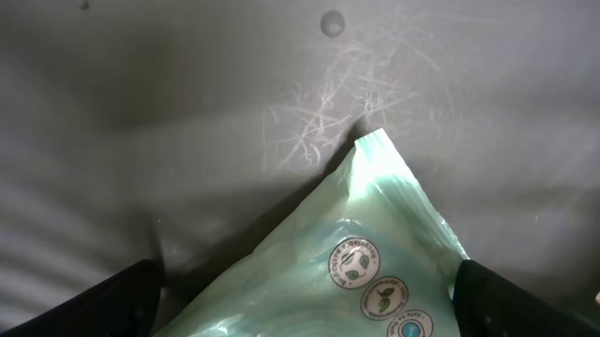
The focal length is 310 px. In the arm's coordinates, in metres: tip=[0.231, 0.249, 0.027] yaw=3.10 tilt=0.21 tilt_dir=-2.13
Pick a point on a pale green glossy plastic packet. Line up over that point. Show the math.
Pale green glossy plastic packet: at (347, 275)
Spot straight below the gripper: (298, 277)
Error right in the picture ≈ 0.012 m
Error up in the picture ≈ 0.007 m
Picture right, in the arm's axes = (cos(yaw), sin(yaw)) = (cos(3.10), sin(3.10)) = (-0.999, 0.042)
Picture up, in the arm's axes = (-sin(yaw), cos(yaw)) = (-0.042, -0.999)
Move = error right * picture right + error up * picture up = 0.012 * (-0.999, 0.042) + 0.007 * (-0.042, -0.999) = (-0.012, -0.006) m
Target = tip + move = (0.231, 0.249) + (-0.012, -0.006) = (0.219, 0.243) m
Distance to move = sqrt((-0.012)^2 + (-0.006)^2) = 0.013 m
Lined up before moving (within 0.02 m)? 0.013 < 0.02, so yes
